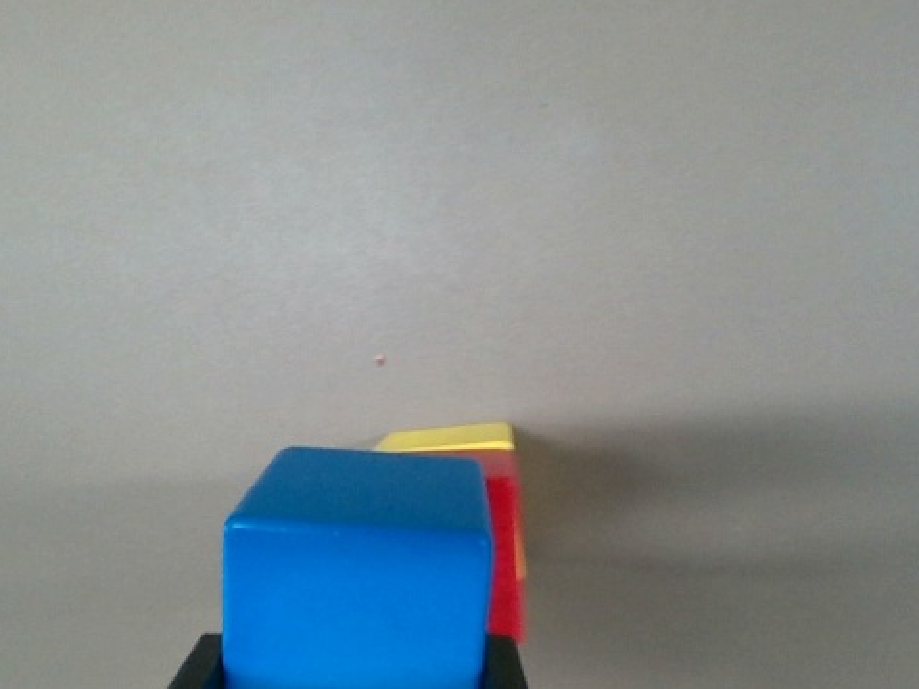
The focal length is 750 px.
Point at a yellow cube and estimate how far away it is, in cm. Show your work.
Pixel: (453, 440)
Edge pixels: (382, 440), (512, 436)
Span in the image = √((512 - 382)² + (440 - 436)²) = 130 px
Actual span ≈ 5.2 cm
Depth = focal length · actual span / span in the image = 750 · 5.2 / 130 = 30.0 cm
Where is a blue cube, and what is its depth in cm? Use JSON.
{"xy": [357, 607], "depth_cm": 13.4}
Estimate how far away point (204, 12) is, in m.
0.290
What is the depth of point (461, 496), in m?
0.154
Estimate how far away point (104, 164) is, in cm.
30.2
